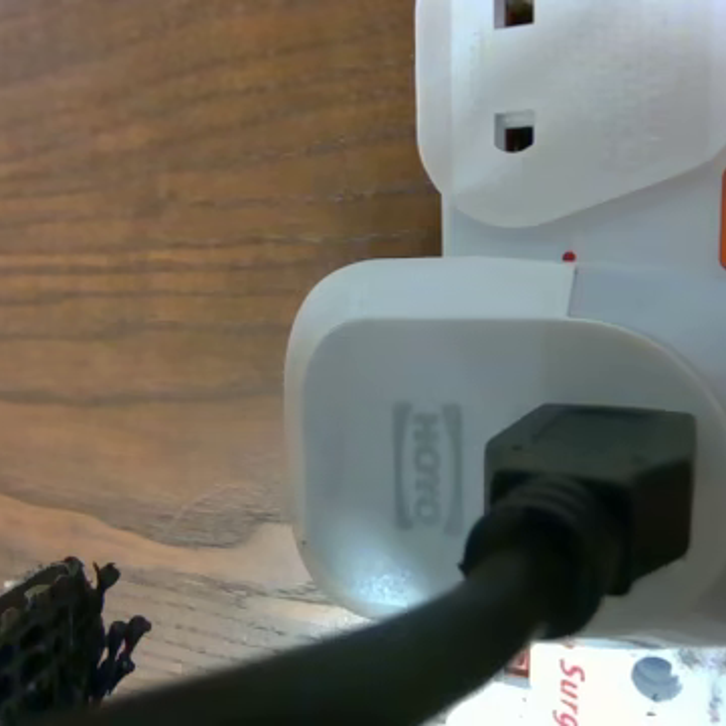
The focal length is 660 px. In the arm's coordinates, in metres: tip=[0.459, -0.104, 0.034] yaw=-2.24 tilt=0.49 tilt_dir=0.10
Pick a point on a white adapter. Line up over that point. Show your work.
White adapter: at (440, 343)
Where the gripper would land: (399, 600)
Gap right in the image: about 0.009 m
Gap up in the image: about 0.038 m
Image right, in the arm's axes = (cos(yaw), sin(yaw)) = (cos(-2.24), sin(-2.24)) = (-0.620, -0.784)
Image up, in the arm's axes = (-sin(yaw), cos(yaw)) = (0.784, -0.620)
Move = gap right * image right + gap up * image up = 0.009 * (-0.620, -0.784) + 0.038 * (0.784, -0.620) = (0.024, -0.031) m
Target = tip + move = (0.459, -0.104) + (0.024, -0.031) = (0.483, -0.135) m
Distance to move = sqrt(0.024^2 + (-0.031)^2) = 0.039 m
Already lined up (within 0.02 m)? 0.039 >= 0.02, so no
